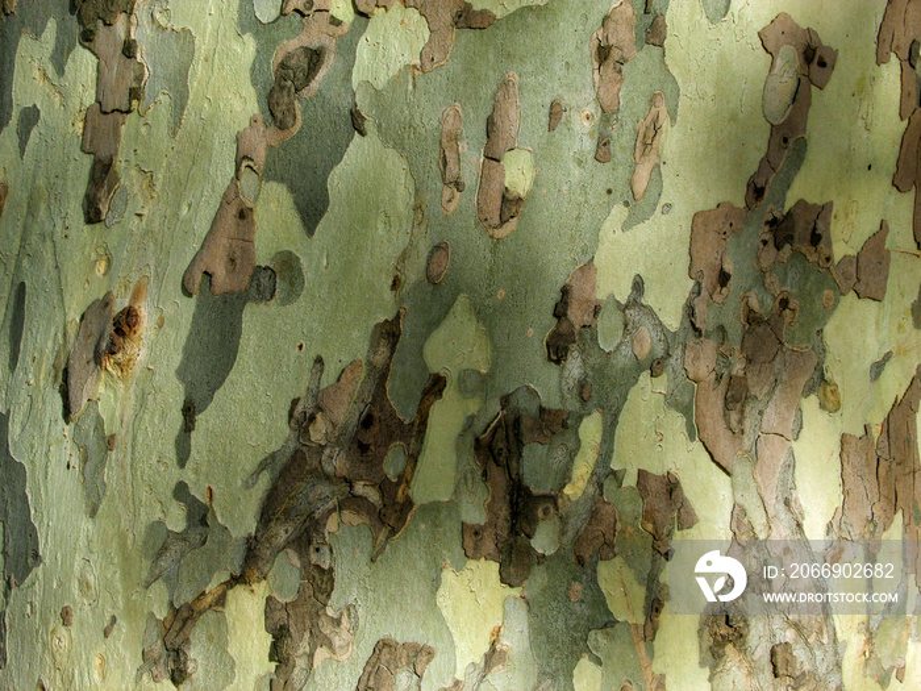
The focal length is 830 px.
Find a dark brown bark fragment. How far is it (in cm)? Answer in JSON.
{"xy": [511, 491], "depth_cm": 47.1}
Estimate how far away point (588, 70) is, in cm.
47.0
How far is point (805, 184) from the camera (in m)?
0.495
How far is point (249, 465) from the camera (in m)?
0.445
